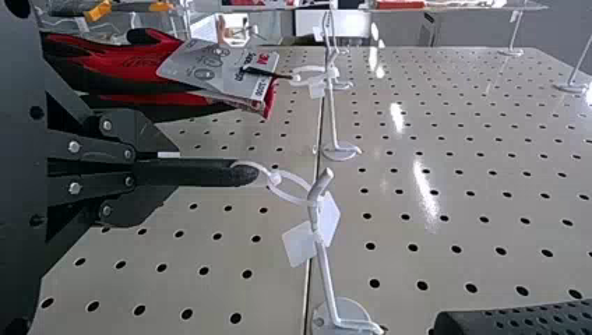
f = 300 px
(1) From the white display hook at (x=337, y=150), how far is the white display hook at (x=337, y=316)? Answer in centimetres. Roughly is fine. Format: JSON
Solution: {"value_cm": 17}
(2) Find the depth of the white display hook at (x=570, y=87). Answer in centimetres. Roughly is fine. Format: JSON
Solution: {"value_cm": 41}
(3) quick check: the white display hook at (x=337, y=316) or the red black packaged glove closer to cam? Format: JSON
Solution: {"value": "white display hook"}
